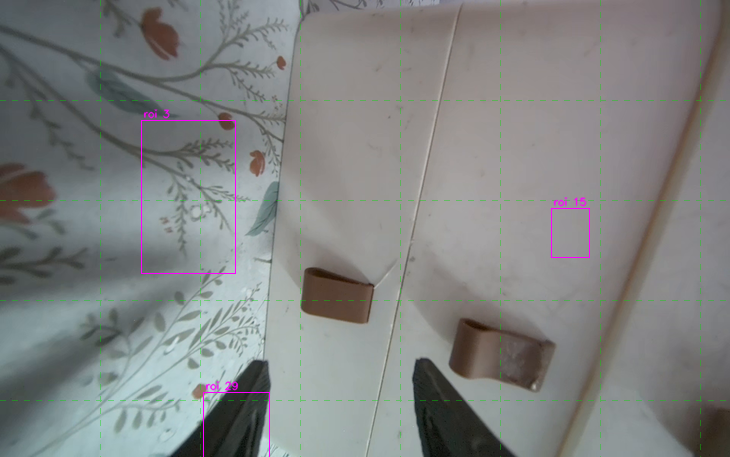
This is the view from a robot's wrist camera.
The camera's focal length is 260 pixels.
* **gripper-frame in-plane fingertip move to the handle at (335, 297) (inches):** 0.2 to the left, then 0.1 up
